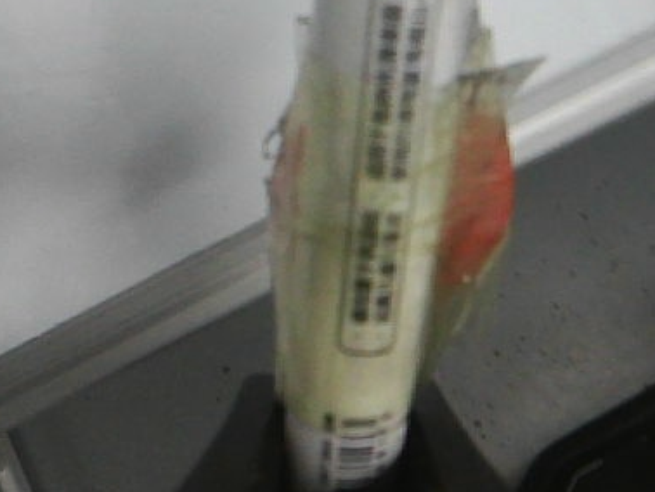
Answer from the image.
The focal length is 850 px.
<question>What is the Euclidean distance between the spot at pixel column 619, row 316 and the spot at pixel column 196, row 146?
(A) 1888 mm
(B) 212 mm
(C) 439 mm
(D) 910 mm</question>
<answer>D</answer>
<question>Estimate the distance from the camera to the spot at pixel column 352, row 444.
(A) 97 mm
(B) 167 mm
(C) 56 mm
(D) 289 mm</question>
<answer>A</answer>
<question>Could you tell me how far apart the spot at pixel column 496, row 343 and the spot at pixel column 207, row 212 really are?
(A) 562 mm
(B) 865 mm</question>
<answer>B</answer>
